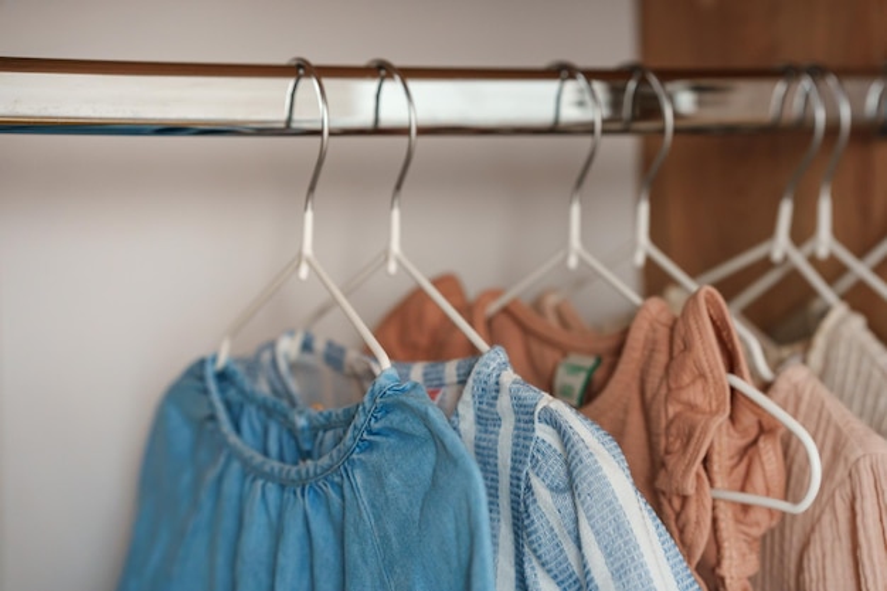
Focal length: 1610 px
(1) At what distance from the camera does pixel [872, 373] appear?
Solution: 84.4 cm from the camera.
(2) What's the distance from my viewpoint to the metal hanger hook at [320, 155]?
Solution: 79.0 cm from the camera.
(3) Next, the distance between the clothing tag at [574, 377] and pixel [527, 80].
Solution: Around 16.2 cm, point to point.
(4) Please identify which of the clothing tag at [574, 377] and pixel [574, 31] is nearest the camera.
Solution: the clothing tag at [574, 377]
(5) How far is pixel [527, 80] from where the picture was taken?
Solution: Depth: 82.5 cm.
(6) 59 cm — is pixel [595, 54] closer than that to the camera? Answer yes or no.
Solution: no
